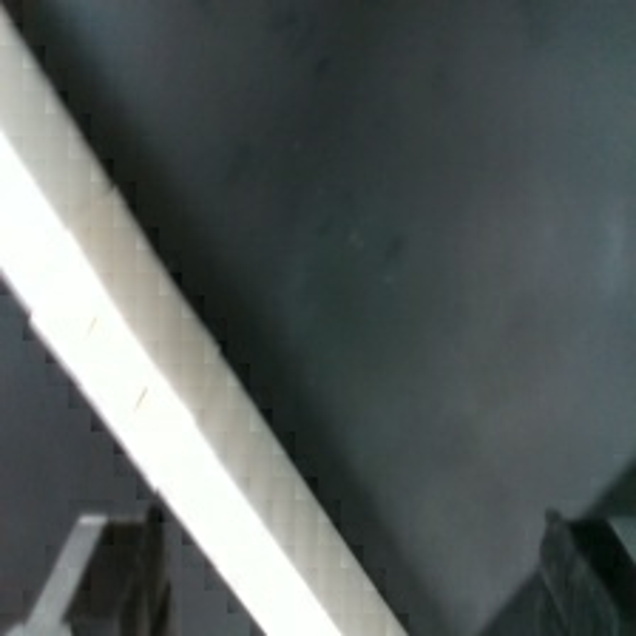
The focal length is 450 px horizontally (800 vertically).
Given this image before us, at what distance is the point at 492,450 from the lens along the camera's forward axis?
0.179 metres

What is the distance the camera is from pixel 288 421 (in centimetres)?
18.1

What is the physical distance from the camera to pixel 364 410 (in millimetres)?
178

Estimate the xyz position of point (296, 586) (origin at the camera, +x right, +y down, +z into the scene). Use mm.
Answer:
(-9, 55, 162)

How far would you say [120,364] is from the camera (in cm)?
14.5

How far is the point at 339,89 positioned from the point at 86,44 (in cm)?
8.5

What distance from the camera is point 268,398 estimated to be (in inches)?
7.07

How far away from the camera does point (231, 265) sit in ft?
0.549

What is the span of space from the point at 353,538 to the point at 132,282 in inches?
4.19

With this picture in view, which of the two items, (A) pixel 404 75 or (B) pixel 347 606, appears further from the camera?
(B) pixel 347 606

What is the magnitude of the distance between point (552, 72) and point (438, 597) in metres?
0.127

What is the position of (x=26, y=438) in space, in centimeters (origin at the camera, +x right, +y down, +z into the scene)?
(-12.5, 3.0, 19.0)

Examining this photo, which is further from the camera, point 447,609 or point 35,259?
point 447,609

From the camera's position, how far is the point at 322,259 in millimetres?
165

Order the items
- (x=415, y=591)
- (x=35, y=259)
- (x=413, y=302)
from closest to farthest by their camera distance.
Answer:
(x=35, y=259) → (x=413, y=302) → (x=415, y=591)

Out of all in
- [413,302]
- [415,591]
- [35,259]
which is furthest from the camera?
[415,591]

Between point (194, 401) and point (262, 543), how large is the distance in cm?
3.7

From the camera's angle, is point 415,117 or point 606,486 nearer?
point 415,117

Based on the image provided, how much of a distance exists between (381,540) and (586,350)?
90 millimetres

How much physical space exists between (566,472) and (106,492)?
19.1 centimetres

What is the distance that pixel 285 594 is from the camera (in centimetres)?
16.3

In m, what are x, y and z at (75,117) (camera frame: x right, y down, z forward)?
(-0.086, -0.038, 0.157)

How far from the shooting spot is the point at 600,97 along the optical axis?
0.482ft
